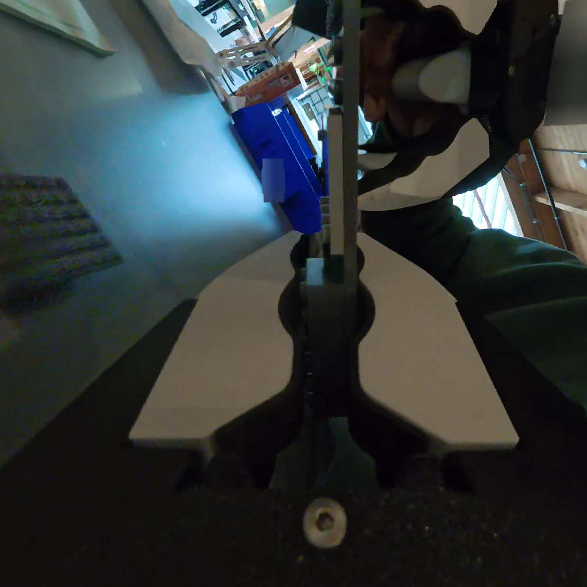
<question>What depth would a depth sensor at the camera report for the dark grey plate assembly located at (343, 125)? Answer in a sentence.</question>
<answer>By my estimate, the dark grey plate assembly located at (343, 125) is 7.5 cm from the camera.</answer>
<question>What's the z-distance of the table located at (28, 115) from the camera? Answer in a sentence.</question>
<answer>Along the camera's viewing axis, the table located at (28, 115) is 19.5 cm out.</answer>
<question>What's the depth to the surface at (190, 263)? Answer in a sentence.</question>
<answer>Relative to the camera, the surface at (190, 263) sits at a depth of 28.0 cm.</answer>
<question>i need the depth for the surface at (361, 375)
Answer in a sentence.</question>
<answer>Along the camera's viewing axis, the surface at (361, 375) is 7.5 cm out.</answer>
